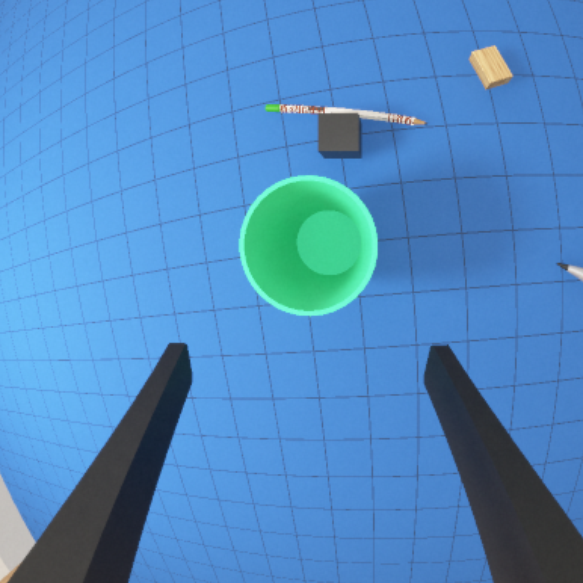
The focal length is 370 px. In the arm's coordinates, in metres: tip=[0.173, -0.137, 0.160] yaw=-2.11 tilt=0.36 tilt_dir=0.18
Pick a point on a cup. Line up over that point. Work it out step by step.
Cup: at (308, 245)
Where the gripper would land: (354, 292)
Offset right in the image: about -0.037 m
Offset up in the image: about 0.037 m
Image right, in the arm's axes = (cos(yaw), sin(yaw)) = (cos(-2.11), sin(-2.11)) = (-0.513, -0.858)
Image up, in the arm's axes = (-sin(yaw), cos(yaw)) = (0.858, -0.513)
Move = offset right * image right + offset up * image up = -0.037 * (-0.513, -0.858) + 0.037 * (0.858, -0.513) = (0.051, 0.013) m
Goal = tip + move = (0.173, -0.137) + (0.051, 0.013) = (0.224, -0.124) m
Distance to move = sqrt(0.051^2 + 0.013^2) = 0.053 m
Already lined up (within 0.02 m)? 0.053 >= 0.02, so no
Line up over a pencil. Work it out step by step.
Pencil: at (339, 109)
Where the gripper would land: (354, 292)
Offset right in the image: about -0.012 m
Offset up in the image: about 0.150 m
Image right, in the arm's axes = (cos(yaw), sin(yaw)) = (cos(-2.11), sin(-2.11)) = (-0.513, -0.858)
Image up, in the arm's axes = (-sin(yaw), cos(yaw)) = (0.858, -0.513)
Move = offset right * image right + offset up * image up = -0.012 * (-0.513, -0.858) + 0.150 * (0.858, -0.513) = (0.135, -0.067) m
Goal = tip + move = (0.173, -0.137) + (0.135, -0.067) = (0.308, -0.204) m
Distance to move = sqrt(0.135^2 + (-0.067)^2) = 0.151 m
Already lined up (within 0.02 m)? 0.151 >= 0.02, so no
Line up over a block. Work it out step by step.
Block: at (339, 135)
Where the gripper would land: (354, 292)
Offset right in the image: about -0.010 m
Offset up in the image: about 0.121 m
Image right, in the arm's axes = (cos(yaw), sin(yaw)) = (cos(-2.11), sin(-2.11)) = (-0.513, -0.858)
Image up, in the arm's axes = (-sin(yaw), cos(yaw)) = (0.858, -0.513)
Move = offset right * image right + offset up * image up = -0.010 * (-0.513, -0.858) + 0.121 * (0.858, -0.513) = (0.109, -0.053) m
Goal = tip + move = (0.173, -0.137) + (0.109, -0.053) = (0.282, -0.190) m
Distance to move = sqrt(0.109^2 + (-0.053)^2) = 0.121 m
Already lined up (within 0.02 m)? 0.121 >= 0.02, so no
